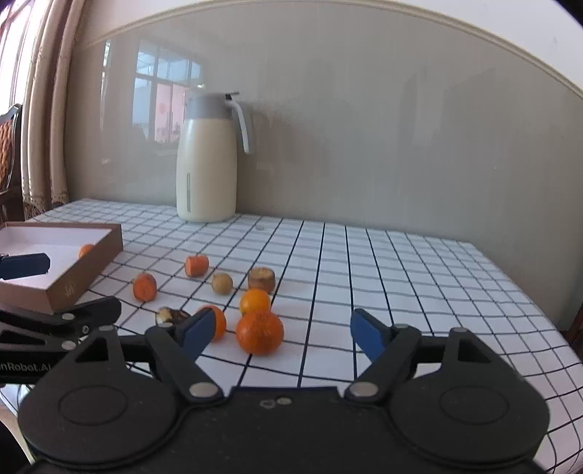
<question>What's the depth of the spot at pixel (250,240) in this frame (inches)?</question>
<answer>About 18.7 in.</answer>
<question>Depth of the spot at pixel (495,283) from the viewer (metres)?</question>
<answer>I'd say 0.377 m.</answer>
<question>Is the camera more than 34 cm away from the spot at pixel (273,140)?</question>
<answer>yep</answer>
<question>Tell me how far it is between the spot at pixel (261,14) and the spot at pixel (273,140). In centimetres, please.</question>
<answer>That's roughly 33.1 cm.</answer>
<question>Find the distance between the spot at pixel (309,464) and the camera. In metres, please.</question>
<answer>The depth is 0.035 m.</answer>
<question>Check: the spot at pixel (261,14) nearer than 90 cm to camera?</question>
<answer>yep</answer>
